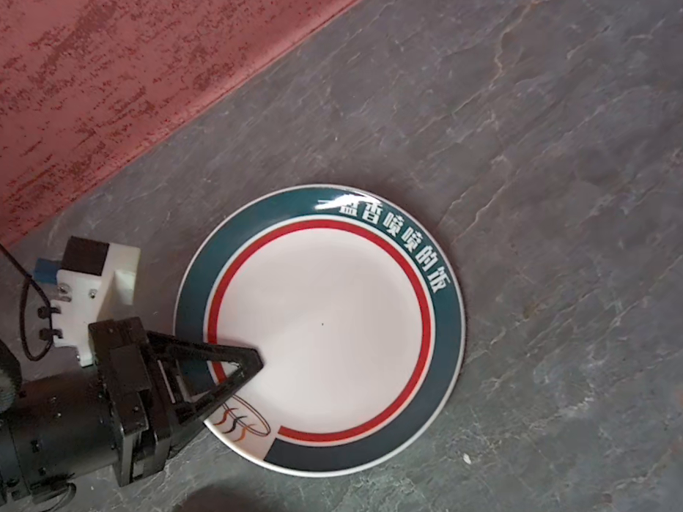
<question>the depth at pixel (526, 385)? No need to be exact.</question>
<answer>31 cm.</answer>
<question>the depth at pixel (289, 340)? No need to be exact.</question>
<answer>38 cm.</answer>
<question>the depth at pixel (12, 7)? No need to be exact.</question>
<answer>49 cm.</answer>
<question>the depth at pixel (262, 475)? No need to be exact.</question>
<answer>36 cm.</answer>
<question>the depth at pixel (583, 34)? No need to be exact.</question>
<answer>40 cm.</answer>
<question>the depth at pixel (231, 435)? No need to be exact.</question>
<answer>35 cm.</answer>
